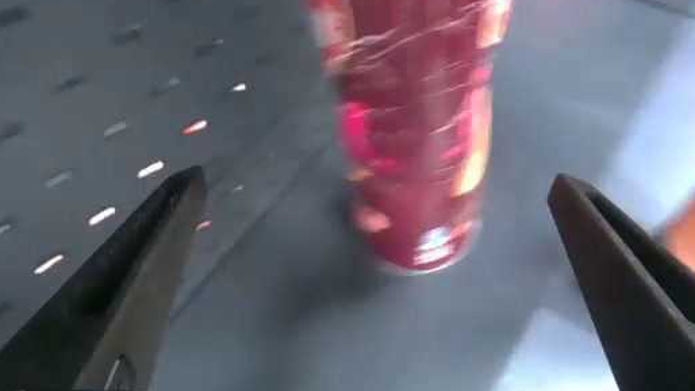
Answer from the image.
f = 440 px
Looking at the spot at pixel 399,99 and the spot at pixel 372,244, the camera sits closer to the spot at pixel 399,99.
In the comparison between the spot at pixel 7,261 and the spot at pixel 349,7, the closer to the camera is the spot at pixel 349,7.
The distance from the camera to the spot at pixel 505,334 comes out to 22.1 centimeters.
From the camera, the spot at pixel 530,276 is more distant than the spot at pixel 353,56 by 9.7 centimeters.
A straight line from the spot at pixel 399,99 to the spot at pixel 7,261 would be 14.9 centimeters long.
